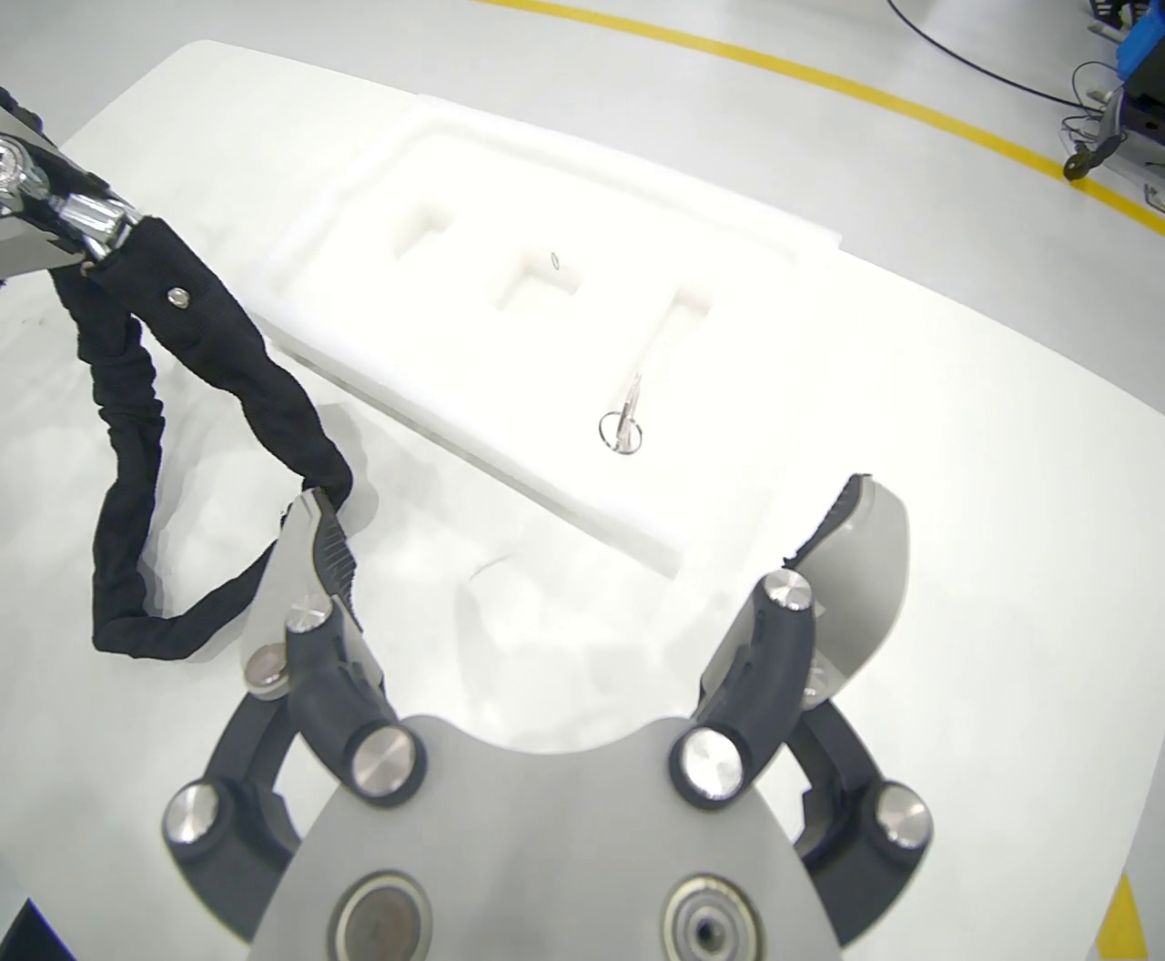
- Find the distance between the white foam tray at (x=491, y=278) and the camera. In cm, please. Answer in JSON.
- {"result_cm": 25.5}
